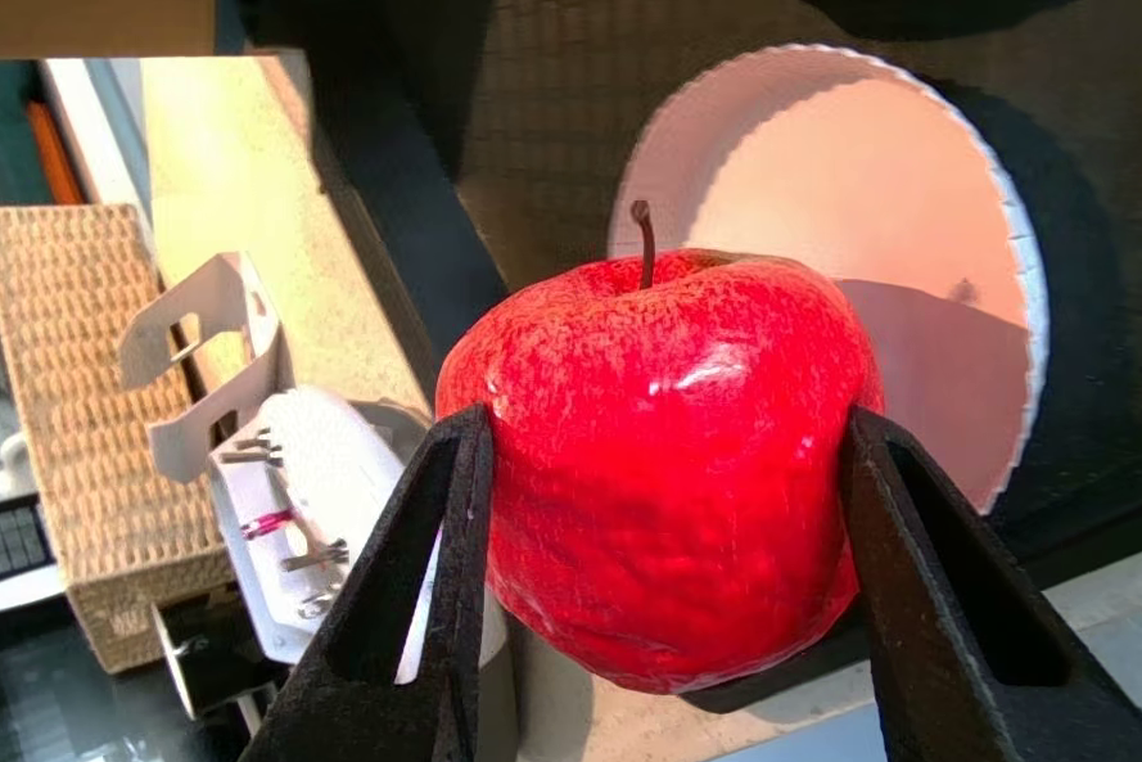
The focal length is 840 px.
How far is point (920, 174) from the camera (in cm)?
13.4
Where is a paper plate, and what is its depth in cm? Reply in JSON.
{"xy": [809, 163], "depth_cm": 15.3}
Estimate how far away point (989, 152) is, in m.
0.13
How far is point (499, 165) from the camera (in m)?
0.25
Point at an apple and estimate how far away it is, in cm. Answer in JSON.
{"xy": [667, 375], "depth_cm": 11.4}
